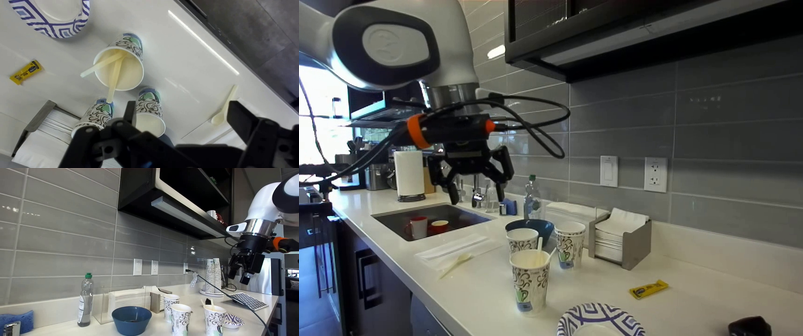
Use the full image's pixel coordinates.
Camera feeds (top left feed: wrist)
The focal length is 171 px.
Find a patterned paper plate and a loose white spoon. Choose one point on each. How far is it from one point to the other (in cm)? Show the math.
Patterned paper plate: at (65, 30), depth: about 34.4 cm
Loose white spoon: at (223, 112), depth: about 47.5 cm
Gap in the image plane: about 41.5 cm
Depth gap = 47.5 - 34.4 = 13.1 cm
Total distance = sqrt(gap in the image plane^2 + depth gap^2) = sqrt(41.5^2 + 13.1^2) = 43.5 cm
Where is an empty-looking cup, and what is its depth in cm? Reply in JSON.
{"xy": [150, 125], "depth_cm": 37.9}
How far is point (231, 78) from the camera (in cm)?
42.0
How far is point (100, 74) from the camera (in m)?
0.304
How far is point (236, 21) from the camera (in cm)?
117.2
